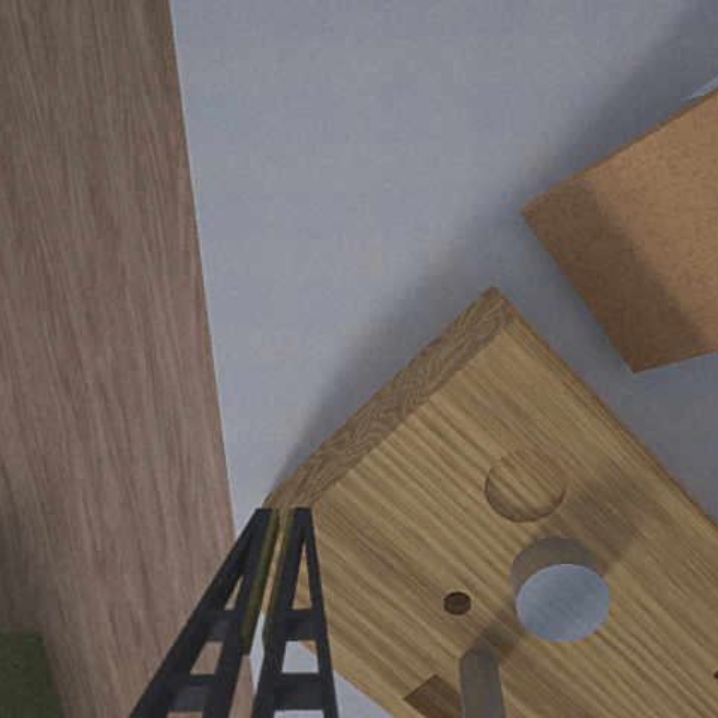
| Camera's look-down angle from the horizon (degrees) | 72 deg |
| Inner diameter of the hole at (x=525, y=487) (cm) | 3 centimetres |
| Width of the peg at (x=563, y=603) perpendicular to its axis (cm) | 3 centimetres |
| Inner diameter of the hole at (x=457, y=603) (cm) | 1 centimetre |
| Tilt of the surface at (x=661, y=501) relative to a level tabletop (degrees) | 0 deg |
